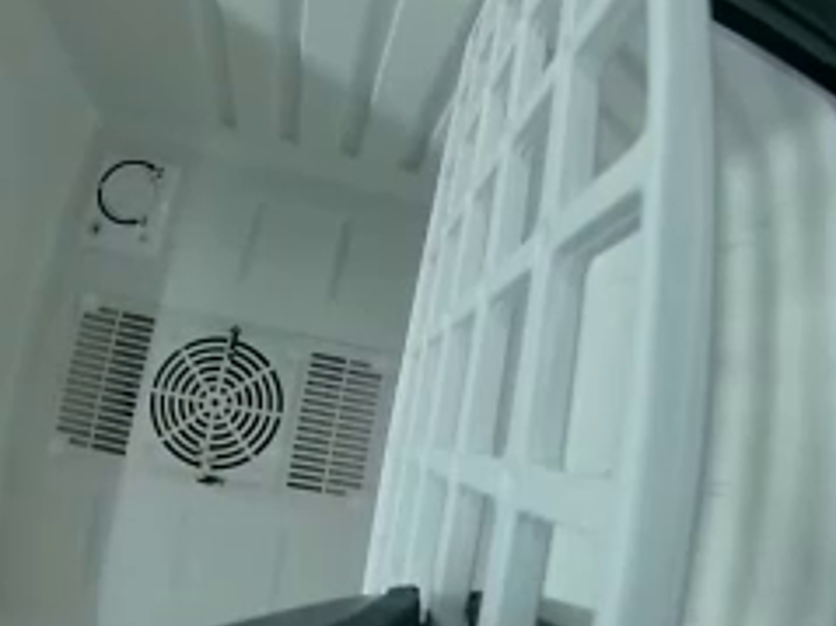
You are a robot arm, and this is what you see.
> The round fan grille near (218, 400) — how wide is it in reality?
3.3 inches.
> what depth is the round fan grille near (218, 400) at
12.5 inches.
